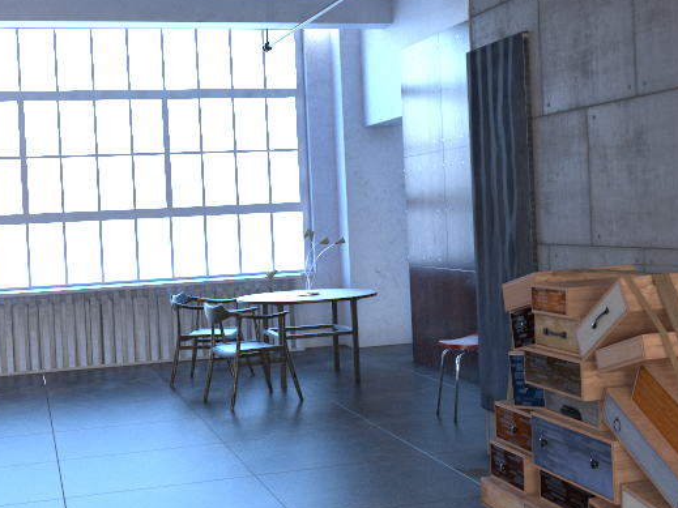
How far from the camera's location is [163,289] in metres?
12.7

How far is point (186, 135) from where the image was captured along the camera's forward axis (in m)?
13.1

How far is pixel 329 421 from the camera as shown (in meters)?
8.67

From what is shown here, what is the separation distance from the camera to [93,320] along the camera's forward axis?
12532mm

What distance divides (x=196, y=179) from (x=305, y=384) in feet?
11.6

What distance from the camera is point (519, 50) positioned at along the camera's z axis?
636 cm

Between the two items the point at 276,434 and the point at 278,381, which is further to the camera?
the point at 278,381

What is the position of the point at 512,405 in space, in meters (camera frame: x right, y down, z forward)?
(0.78, 0.68, 5.18)

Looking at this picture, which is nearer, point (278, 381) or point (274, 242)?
point (278, 381)

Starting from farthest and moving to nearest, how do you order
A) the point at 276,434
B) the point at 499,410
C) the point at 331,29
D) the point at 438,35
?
the point at 331,29 > the point at 438,35 > the point at 276,434 > the point at 499,410

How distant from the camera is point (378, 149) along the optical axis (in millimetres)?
13150

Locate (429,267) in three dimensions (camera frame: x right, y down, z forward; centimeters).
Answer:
(87, 13, 1114)

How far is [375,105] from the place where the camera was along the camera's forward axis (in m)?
12.6

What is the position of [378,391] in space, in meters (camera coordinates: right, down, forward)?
(0.34, 1.18, 9.96)

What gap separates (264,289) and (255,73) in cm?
247

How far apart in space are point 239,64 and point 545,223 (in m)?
7.61

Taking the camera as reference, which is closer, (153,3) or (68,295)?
(153,3)

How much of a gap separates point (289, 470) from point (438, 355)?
414 cm

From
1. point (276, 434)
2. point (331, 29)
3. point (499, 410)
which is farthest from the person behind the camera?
point (331, 29)

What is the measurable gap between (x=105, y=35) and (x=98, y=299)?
2.89 m

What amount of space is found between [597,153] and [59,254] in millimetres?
8355

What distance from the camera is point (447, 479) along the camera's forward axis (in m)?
6.62

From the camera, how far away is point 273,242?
13370 millimetres
